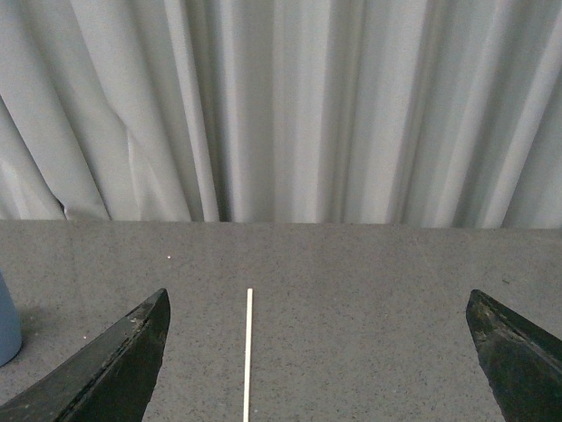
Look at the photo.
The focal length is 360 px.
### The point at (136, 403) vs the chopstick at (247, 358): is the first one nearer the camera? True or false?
true

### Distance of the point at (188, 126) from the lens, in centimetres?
I'd estimate 59.3 centimetres.

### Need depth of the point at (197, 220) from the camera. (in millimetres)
It's 713 millimetres away.

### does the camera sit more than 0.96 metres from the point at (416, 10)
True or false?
false

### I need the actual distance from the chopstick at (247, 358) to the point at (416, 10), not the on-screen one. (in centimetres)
approx 51.2 centimetres

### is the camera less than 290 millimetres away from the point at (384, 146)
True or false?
false

